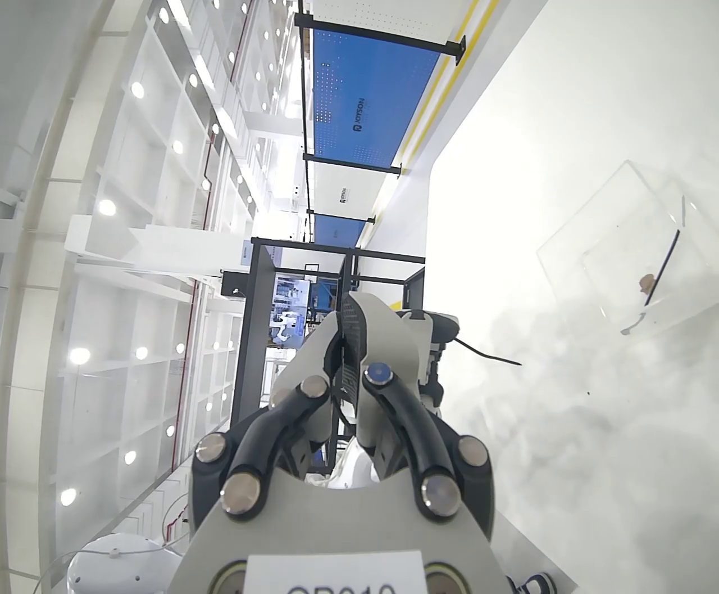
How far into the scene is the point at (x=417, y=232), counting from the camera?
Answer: 2.812 m.
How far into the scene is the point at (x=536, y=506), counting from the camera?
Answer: 0.253 m.
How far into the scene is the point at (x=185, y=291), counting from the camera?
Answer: 4.535 m.
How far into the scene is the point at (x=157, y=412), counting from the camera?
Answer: 4.218 m.
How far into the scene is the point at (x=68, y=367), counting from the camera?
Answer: 2.731 m.
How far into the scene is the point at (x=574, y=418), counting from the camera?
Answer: 0.226 m.
